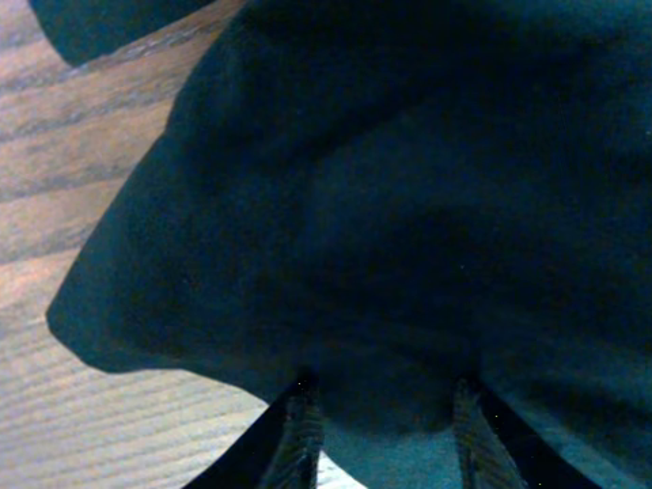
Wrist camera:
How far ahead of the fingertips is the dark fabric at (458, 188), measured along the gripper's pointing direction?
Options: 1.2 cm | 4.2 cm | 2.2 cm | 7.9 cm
2.2 cm
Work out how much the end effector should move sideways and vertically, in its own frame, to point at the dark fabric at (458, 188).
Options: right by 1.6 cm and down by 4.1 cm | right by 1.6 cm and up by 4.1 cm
right by 1.6 cm and up by 4.1 cm
